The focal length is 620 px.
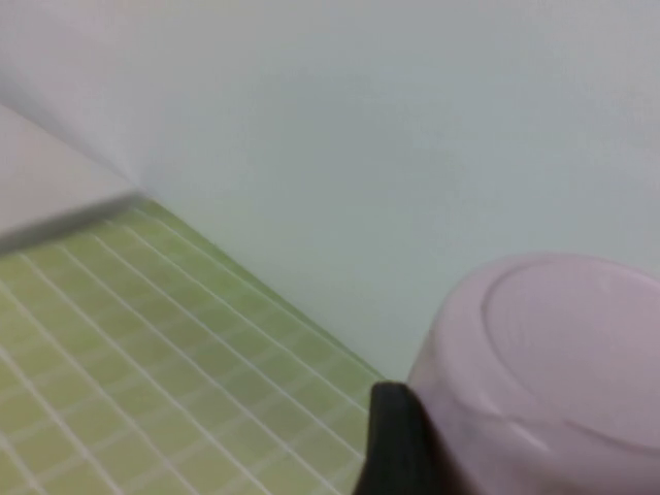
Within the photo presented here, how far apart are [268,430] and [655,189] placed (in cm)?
35.8

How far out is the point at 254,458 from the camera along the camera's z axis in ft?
1.712

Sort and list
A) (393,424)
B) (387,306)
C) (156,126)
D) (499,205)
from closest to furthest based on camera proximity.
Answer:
(393,424)
(499,205)
(387,306)
(156,126)

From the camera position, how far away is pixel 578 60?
392mm

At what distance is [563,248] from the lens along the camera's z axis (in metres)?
0.443

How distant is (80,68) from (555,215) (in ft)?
1.965

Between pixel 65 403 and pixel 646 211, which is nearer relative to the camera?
pixel 646 211

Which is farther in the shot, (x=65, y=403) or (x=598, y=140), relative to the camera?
(x=65, y=403)

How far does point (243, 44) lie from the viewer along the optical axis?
58.0cm

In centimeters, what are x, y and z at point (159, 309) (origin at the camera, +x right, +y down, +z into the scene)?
(-16.6, 5.5, 63.6)

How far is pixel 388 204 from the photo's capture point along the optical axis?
54.1 cm

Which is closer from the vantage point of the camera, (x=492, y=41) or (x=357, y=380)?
(x=492, y=41)

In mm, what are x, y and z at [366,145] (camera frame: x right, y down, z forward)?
(38, -94, 531)

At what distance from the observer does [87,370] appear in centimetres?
54.9

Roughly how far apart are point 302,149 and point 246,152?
3.06 inches

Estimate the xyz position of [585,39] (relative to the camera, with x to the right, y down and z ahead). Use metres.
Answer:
(0.161, -0.133, 0.385)

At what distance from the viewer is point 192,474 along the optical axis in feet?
1.639

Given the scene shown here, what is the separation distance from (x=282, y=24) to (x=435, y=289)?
26.6cm

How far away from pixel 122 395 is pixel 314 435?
6.69 inches

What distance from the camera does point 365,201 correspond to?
558 mm

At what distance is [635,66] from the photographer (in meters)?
0.371

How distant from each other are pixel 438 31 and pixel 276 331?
0.347m

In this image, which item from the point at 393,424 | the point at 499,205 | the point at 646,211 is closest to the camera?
the point at 393,424
